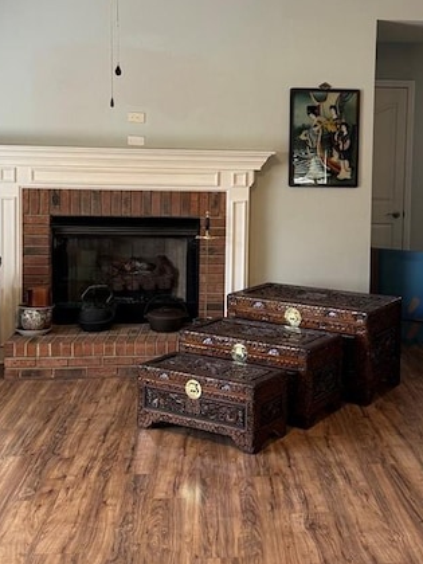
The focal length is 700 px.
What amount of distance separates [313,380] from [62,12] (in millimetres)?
3017

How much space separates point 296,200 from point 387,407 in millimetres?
1650

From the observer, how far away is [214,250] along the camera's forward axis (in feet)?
16.2

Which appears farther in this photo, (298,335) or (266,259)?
(266,259)

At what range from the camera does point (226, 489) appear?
311cm

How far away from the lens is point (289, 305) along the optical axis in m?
4.25

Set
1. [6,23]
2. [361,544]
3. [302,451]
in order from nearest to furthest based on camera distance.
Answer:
[361,544] < [302,451] < [6,23]

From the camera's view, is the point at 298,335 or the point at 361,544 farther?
the point at 298,335

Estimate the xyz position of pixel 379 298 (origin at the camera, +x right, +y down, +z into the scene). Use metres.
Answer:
(1.06, 0.10, 4.36)

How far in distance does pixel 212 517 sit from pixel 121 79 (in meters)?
3.10

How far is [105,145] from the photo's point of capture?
4.89 m

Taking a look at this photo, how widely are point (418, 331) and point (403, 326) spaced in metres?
0.12

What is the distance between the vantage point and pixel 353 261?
5.04 meters

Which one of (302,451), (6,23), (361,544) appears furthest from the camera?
(6,23)

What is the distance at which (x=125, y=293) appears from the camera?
5193 millimetres

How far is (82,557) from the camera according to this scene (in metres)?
2.64

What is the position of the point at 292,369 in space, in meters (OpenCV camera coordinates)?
(0.43, 0.46, 3.73)

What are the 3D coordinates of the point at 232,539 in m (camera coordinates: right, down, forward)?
(0.09, 0.95, 2.72)

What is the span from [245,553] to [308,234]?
280cm

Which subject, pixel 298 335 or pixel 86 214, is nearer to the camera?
pixel 298 335

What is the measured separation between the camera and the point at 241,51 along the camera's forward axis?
4803mm

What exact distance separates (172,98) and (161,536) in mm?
3065

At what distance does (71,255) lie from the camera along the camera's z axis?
511 centimetres
